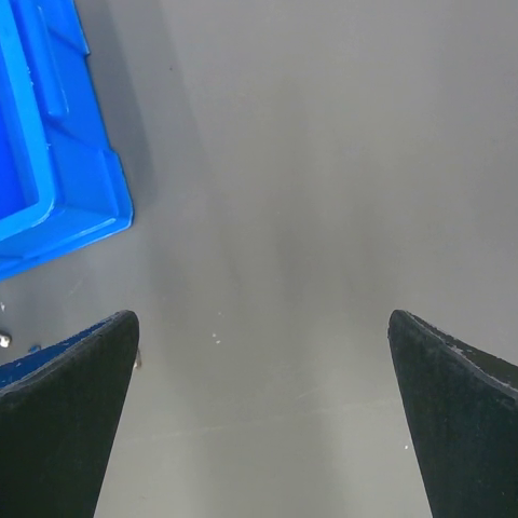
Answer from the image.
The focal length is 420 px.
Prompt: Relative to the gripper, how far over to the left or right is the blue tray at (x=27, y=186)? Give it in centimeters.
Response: left 18.3cm

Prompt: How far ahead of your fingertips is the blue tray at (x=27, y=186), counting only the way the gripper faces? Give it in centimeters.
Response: 17.1cm

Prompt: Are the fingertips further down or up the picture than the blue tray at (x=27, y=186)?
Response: down

